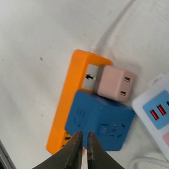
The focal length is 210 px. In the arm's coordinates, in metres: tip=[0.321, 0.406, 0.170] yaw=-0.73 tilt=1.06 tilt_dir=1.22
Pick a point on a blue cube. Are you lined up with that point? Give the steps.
Blue cube: at (101, 123)
Going straight down, the gripper lands at: (149, 132)
Offset right in the image ≈ -0.035 m
Offset up in the image ≈ 0.011 m
Image right, in the arm's axes = (cos(yaw), sin(yaw)) = (cos(-0.73), sin(-0.73)) = (0.745, -0.667)
Image up, in the arm's axes = (-sin(yaw), cos(yaw)) = (0.667, 0.745)
Move = offset right · image right + offset up · image up = -0.035 · (0.745, -0.667) + 0.011 · (0.667, 0.745) = (-0.019, 0.032) m
Target = tip + move = (0.321, 0.406) + (-0.019, 0.032) = (0.302, 0.438) m
Length of the move = √((-0.019)² + 0.032²) = 0.037 m
Lined up (within 0.02 m)? 0.037 ≥ 0.02, so no
